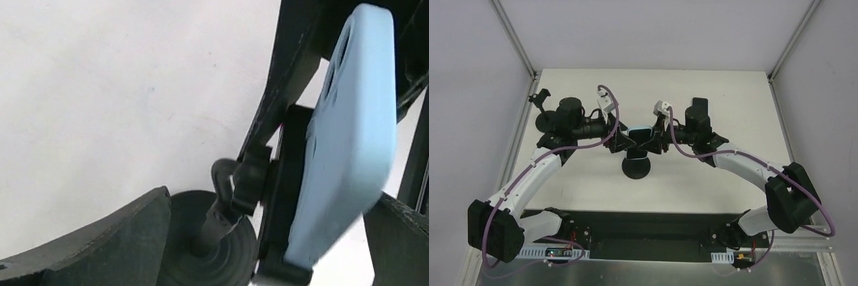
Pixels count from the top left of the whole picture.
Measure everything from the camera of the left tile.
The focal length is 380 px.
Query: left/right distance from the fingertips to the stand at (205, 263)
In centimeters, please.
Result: 5.7 cm to the left
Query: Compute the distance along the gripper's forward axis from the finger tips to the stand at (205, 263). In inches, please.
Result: 2.3 in
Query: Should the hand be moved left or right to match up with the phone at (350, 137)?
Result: Right
